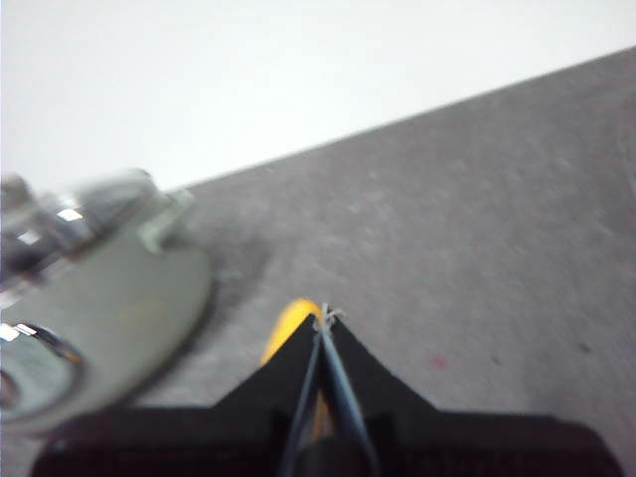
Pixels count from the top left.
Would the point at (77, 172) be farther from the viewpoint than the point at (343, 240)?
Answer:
Yes
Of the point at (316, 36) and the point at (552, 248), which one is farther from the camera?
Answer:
The point at (316, 36)
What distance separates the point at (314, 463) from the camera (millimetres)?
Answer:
79 mm
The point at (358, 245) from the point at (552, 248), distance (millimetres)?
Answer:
184 mm
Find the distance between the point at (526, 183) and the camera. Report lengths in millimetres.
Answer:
449 mm
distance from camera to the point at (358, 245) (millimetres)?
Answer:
469 mm
